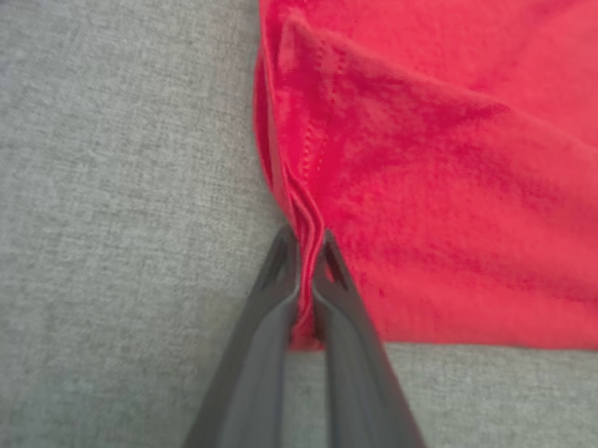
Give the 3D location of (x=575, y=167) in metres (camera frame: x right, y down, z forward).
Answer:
(0.097, -0.020, 0.122)

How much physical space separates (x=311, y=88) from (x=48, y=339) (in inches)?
3.77

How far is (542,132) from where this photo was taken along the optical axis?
0.121m

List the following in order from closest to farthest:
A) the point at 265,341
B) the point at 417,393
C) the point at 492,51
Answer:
the point at 265,341 < the point at 417,393 < the point at 492,51

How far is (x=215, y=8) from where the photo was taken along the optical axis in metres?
0.110

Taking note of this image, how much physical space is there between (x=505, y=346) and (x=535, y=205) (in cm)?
4.8

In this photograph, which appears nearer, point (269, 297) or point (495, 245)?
point (269, 297)

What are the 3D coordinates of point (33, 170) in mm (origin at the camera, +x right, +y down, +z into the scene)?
(-66, -13, 85)

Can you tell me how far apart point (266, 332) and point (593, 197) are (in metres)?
0.124

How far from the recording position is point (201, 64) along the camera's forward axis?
0.104 meters

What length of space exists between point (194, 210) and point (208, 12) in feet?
0.215

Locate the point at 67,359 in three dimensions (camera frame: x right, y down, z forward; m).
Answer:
(-0.053, 0.031, 0.079)

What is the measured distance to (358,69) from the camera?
0.108 m

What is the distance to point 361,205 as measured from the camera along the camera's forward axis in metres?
0.106

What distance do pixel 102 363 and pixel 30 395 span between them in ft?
0.053

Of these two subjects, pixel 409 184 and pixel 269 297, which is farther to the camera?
pixel 409 184

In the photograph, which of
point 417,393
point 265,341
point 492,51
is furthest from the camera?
point 492,51

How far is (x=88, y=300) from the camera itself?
8.2 centimetres

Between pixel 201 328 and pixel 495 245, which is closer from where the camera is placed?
pixel 201 328

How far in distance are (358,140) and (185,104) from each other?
5.2 cm

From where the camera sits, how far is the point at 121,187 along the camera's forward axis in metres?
0.089

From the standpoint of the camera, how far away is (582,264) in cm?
11.9

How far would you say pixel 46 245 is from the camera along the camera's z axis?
0.269 feet
